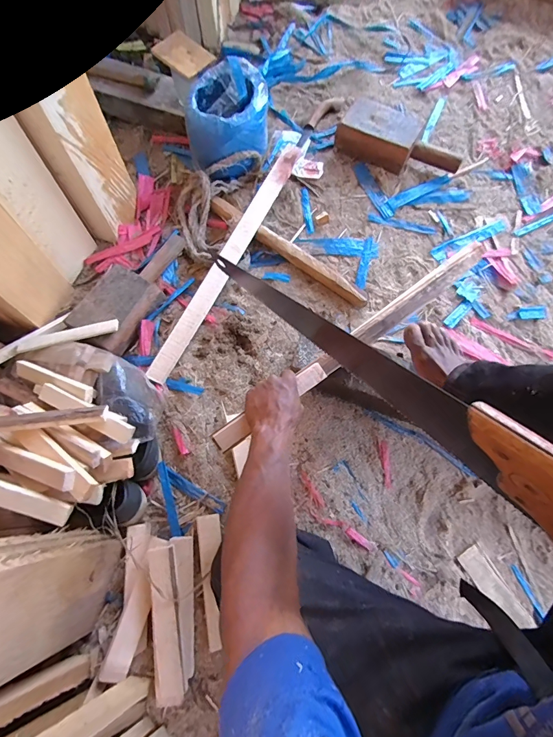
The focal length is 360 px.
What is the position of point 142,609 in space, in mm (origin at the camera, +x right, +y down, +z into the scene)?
(-208, 375, 567)

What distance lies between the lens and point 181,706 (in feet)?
1.77

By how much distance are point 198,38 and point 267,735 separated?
4.752 feet

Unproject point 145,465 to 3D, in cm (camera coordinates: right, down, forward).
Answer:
(-22.8, 16.9, 63.4)

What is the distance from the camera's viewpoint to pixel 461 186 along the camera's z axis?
87.6 cm

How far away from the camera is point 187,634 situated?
55.9 cm

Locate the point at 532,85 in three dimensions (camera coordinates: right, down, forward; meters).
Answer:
(0.688, -0.760, 0.980)

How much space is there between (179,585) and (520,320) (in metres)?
0.82

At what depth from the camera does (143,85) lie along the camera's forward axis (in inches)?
35.56

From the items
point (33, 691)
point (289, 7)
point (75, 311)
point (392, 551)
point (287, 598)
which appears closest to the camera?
point (287, 598)

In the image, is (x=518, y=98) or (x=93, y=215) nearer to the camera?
(x=93, y=215)

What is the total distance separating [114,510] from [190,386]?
0.798 feet

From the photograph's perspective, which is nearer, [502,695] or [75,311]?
[502,695]

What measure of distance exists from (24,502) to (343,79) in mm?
1191

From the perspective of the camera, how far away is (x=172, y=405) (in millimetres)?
695

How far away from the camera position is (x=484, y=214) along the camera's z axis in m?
0.85

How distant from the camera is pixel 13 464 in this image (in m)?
0.56

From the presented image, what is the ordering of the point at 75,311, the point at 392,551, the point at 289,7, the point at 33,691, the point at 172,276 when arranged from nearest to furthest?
the point at 33,691 < the point at 392,551 < the point at 75,311 < the point at 172,276 < the point at 289,7

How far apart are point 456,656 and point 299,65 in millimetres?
1301

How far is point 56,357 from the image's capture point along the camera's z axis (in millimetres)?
685

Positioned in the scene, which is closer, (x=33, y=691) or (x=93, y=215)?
(x=33, y=691)

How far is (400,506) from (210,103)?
950mm

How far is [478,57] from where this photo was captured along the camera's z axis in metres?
1.02
